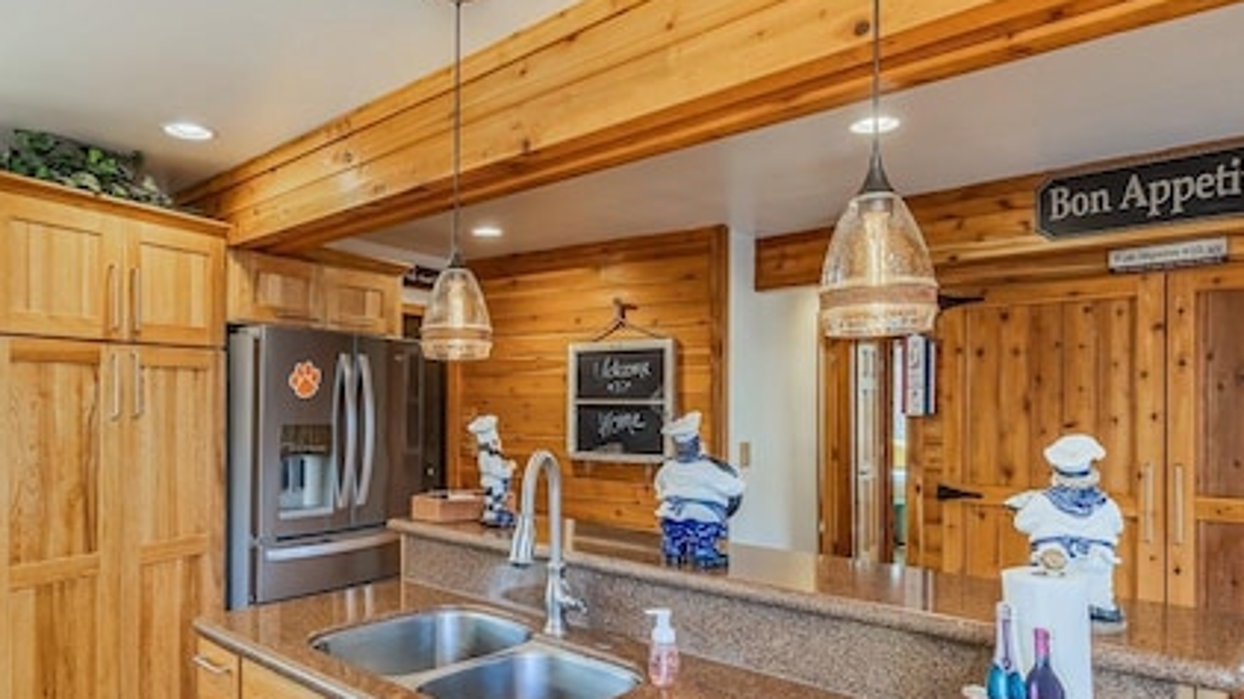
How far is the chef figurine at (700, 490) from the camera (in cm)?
195.9
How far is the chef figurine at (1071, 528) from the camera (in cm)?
138.5
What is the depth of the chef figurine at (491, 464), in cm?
250.3
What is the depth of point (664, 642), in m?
1.68
